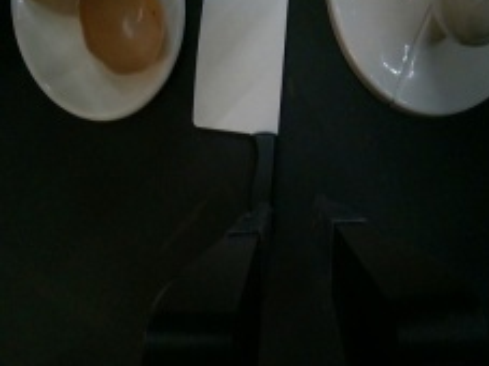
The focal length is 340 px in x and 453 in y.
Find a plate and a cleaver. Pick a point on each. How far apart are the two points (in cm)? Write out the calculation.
Plate: at (52, 48), depth ≈ 19.7 cm
Cleaver: at (244, 18), depth ≈ 20.7 cm
Gap in the image plane ≈ 11.3 cm
Depth gap = 20.7 − 19.7 = 1.0 cm
Total distance = √(gap in the image plane² + depth gap²) = √(11.3² + 1.0²) = 11.3 cm
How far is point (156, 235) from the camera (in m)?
0.21
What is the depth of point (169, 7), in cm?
19.7
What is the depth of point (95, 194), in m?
0.21
